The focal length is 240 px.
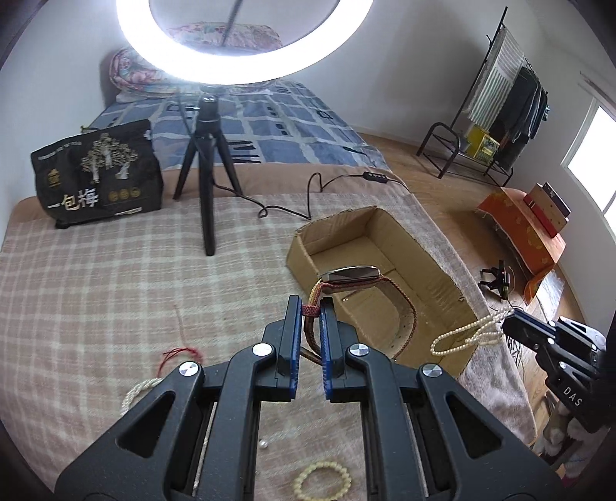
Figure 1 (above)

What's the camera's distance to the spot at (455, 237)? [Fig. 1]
~111.5cm.
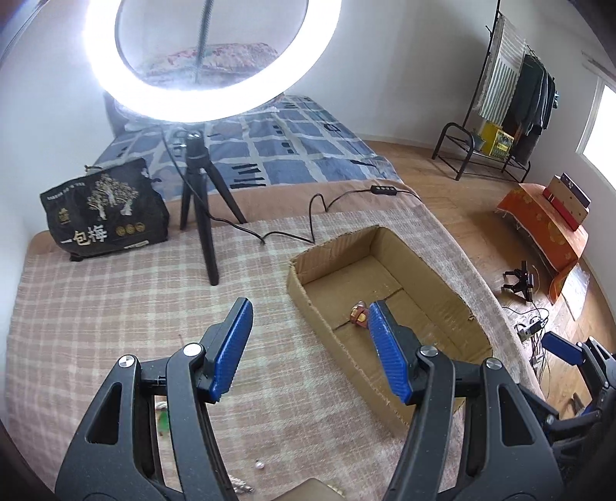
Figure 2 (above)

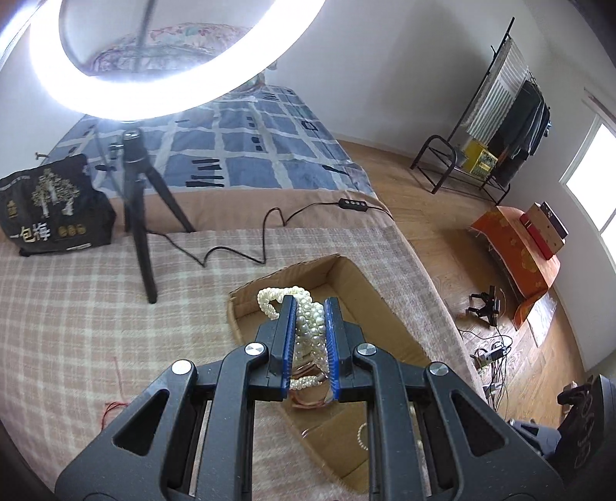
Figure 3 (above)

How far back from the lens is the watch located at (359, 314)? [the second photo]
~29.5cm.
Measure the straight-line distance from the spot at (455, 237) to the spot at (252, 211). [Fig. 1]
~115.5cm.
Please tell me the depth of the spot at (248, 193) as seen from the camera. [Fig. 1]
~40.1cm.
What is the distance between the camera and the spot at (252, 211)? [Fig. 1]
~37.4cm.
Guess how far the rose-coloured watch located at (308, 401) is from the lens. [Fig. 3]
~22.8cm.
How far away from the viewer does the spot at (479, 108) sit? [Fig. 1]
~126.5cm.
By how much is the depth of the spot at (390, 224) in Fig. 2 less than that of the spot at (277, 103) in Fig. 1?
36.6cm.
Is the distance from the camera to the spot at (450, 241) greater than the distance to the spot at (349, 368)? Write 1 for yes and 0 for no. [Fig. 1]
1
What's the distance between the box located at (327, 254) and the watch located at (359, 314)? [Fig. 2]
~9.2cm.
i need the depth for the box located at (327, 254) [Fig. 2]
~32.5cm.
